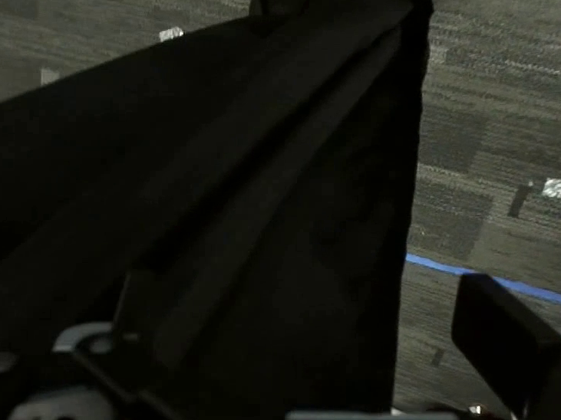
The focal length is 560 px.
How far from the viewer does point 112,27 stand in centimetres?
161.7

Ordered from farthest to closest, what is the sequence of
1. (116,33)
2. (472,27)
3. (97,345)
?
(116,33) → (472,27) → (97,345)

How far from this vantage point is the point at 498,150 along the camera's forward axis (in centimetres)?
147.8

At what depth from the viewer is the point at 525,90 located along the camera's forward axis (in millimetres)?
1403

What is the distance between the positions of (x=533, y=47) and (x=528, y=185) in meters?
0.34

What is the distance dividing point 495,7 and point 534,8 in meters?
0.08

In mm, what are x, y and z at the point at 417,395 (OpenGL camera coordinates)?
(430, -596, -1881)

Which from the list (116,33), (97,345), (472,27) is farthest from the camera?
(116,33)

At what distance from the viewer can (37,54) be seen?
1.73 m

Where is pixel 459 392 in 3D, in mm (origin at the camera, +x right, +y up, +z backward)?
(543, -563, -1828)

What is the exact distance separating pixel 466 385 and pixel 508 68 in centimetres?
95.9

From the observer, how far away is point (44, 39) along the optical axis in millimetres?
1698

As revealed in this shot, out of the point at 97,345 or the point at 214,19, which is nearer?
the point at 97,345

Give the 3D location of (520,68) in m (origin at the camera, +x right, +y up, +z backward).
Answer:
(0.540, 0.323, -1.383)

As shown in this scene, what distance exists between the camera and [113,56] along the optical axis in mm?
1655

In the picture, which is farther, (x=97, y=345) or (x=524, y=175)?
(x=524, y=175)

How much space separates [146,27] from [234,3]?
0.28 meters

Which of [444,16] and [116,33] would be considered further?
[116,33]

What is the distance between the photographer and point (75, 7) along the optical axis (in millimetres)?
1618

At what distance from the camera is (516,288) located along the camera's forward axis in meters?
1.62

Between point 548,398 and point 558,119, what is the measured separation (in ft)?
4.79

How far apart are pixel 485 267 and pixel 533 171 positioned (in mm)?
295

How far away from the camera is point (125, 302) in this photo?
132mm
